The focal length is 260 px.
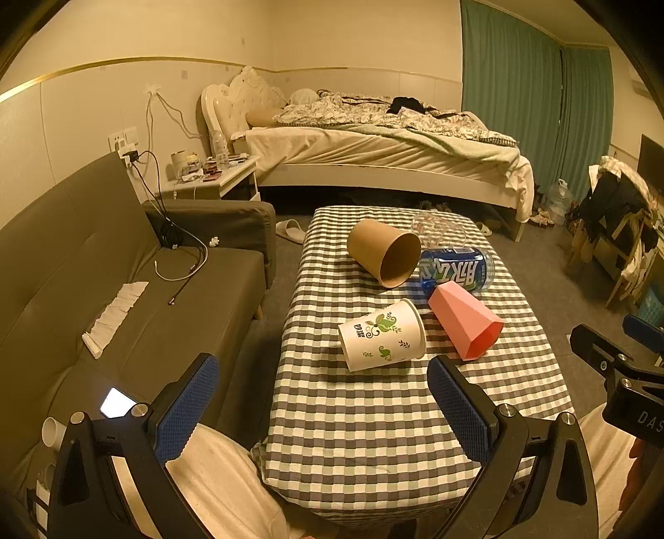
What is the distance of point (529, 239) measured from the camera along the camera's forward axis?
4.960 ft

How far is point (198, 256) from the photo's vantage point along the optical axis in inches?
32.15

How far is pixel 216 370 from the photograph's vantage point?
0.102 metres

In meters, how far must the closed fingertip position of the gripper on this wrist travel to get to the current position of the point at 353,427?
0.148

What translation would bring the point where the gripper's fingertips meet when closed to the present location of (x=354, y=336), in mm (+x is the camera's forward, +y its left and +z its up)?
(119, -32, -18)

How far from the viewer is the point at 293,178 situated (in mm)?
1446

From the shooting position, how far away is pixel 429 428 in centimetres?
21.5

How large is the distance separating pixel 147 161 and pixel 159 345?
90.0cm

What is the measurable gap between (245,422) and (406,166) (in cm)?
147.7

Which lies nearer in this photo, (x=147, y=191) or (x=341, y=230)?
(x=341, y=230)

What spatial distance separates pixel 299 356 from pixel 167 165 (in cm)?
127.7

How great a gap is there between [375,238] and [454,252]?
12.0 centimetres

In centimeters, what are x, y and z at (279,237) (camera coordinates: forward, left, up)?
(148.0, 25.8, 26.7)

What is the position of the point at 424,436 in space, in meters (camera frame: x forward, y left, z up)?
(0.210, -0.103, -0.156)

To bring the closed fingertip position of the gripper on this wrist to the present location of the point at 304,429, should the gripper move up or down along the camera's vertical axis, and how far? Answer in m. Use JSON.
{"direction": "down", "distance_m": 0.111}

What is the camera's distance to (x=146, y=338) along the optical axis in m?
0.549

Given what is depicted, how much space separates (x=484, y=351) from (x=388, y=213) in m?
0.392

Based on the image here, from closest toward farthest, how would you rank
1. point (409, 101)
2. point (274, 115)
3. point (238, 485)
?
point (238, 485) → point (274, 115) → point (409, 101)

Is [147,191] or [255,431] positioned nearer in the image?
[255,431]

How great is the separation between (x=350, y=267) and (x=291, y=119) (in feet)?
4.569

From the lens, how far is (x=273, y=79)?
2086mm

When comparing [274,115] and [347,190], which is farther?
[347,190]

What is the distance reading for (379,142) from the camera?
4.138ft

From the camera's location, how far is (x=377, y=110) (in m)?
1.558

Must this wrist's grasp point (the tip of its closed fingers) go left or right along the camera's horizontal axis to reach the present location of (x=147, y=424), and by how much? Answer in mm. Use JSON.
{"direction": "left", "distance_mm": 55}

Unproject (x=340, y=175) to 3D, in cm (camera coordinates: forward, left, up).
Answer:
(140.2, -10.5, 62.9)

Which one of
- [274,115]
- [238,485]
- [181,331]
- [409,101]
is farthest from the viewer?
[409,101]
